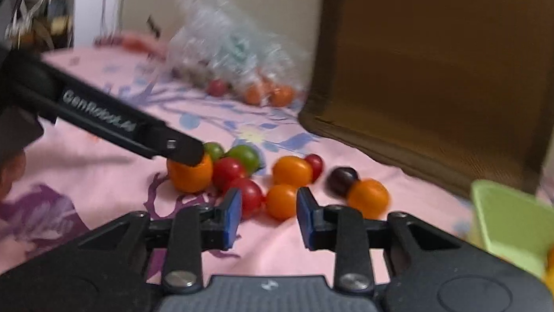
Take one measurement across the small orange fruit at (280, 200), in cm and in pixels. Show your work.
Actual size: about 2.7 cm
Edge pixels: (279, 221), (282, 184)
Apparent size = sqrt((282 - 279)^2 + (221 - 184)^2) = 37 px
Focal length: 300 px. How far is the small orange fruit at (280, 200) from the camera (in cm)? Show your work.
Depth = focal length * actual size / apparent size = 300 * 2.7 / 37 = 21.9 cm
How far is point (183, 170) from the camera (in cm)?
20.9
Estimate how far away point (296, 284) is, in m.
0.056
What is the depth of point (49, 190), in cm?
18.7
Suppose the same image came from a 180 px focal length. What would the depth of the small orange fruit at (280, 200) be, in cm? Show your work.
Depth = focal length * actual size / apparent size = 180 * 2.7 / 37 = 13.1 cm
